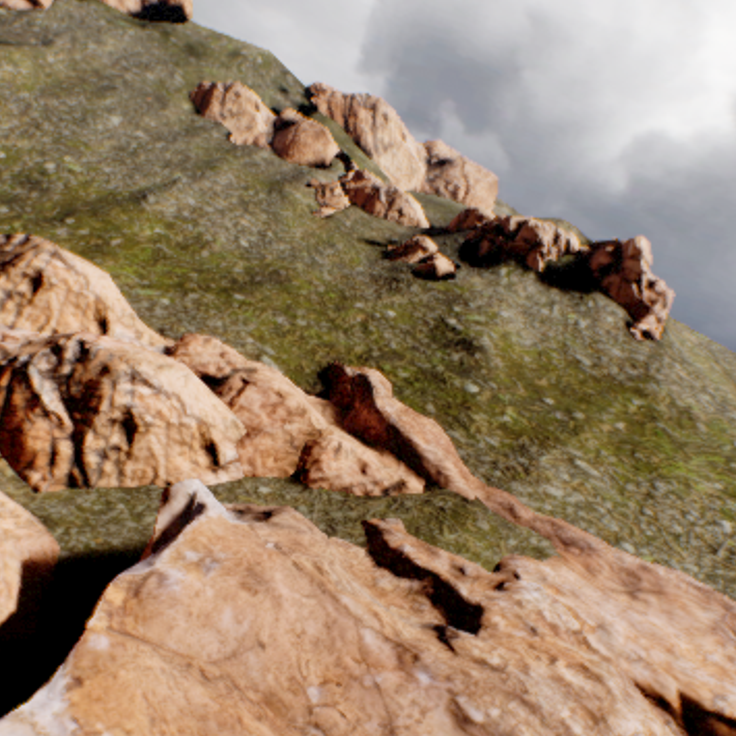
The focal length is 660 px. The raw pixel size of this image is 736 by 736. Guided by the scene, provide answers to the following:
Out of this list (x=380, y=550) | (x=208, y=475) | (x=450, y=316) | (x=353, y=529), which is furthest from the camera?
(x=450, y=316)

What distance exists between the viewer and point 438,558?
3131 centimetres

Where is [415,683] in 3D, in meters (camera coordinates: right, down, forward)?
(1.49, 9.83, 19.59)

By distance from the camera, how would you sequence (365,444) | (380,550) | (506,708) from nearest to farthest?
(506,708) < (380,550) < (365,444)

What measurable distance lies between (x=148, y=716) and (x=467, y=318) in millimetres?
55365

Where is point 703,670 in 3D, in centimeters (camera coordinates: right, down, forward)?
(1435, 1304, 2768)

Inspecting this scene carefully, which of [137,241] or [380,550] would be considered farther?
[137,241]

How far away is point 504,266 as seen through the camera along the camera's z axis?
251ft

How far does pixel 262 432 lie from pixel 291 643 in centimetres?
2096

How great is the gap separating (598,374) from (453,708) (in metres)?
48.1

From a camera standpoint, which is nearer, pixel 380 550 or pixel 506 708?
pixel 506 708

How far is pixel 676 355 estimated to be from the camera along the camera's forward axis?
7106cm

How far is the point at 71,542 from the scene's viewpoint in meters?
30.2

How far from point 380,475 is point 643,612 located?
15819 millimetres

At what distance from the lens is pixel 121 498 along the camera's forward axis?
112ft

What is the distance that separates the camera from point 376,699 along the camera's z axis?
1895 centimetres

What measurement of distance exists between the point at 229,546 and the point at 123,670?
726 cm

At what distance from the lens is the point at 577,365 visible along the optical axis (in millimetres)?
63040

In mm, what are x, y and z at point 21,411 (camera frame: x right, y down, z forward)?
(-18565, 2429, 34550)

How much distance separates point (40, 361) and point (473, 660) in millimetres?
28524

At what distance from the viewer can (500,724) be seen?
720 inches

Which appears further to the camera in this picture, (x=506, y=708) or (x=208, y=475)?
(x=208, y=475)

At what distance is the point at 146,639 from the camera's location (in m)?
18.4
